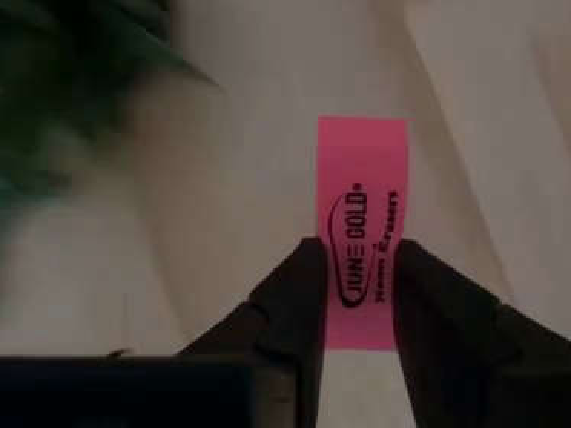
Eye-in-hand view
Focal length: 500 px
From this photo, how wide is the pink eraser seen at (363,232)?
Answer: About 1.7 cm.
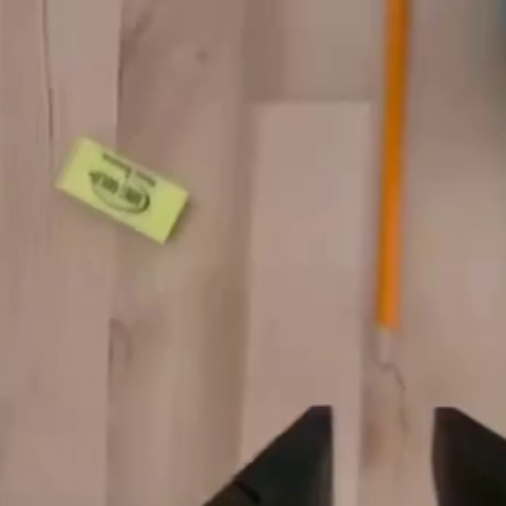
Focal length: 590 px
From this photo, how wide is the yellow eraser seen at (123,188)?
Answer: About 2.0 cm.
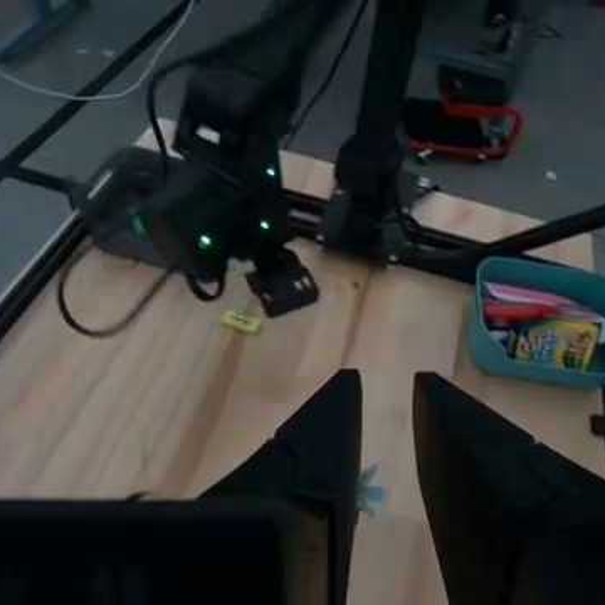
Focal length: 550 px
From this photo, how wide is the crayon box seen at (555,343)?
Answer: About 5.8 cm.
